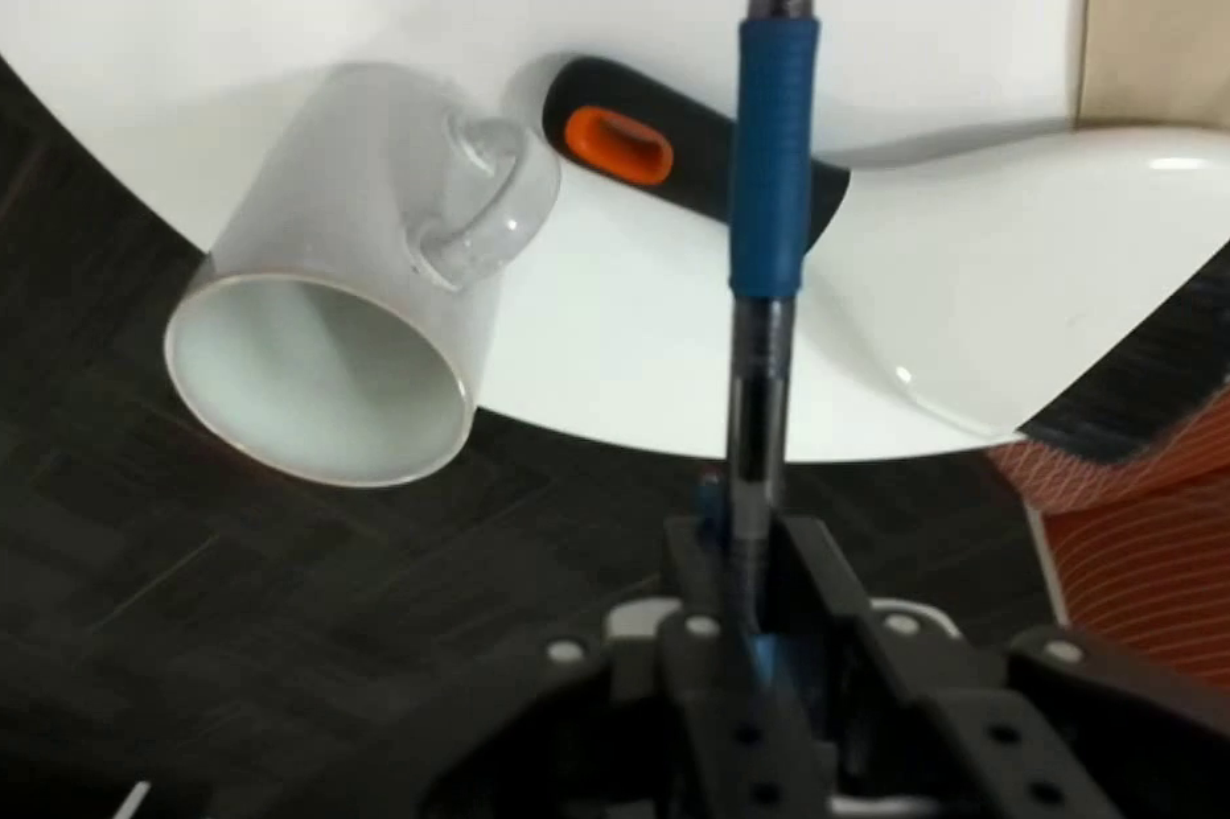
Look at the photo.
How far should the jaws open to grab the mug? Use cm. ~8.3 centimetres.
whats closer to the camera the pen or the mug The pen.
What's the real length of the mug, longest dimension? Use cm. ~13.9 centimetres.
